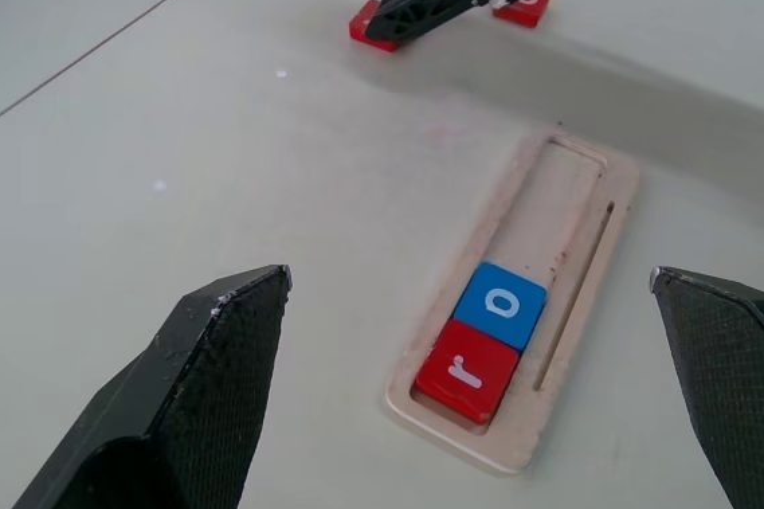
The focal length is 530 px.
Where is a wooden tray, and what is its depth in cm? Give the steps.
Position in the image: (582, 243)
Edge pixels: (455, 264), (584, 324)
Size in pixels = sqrt((584 - 455)^2 + (324 - 264)^2) = 142 px
Actual size ≈ 6.0 cm
Distance = focal length * actual size / size in pixels = 530 * 6.0 / 142 = 22.4 cm
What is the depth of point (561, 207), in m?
0.259
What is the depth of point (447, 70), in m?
0.305
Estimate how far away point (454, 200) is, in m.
0.258
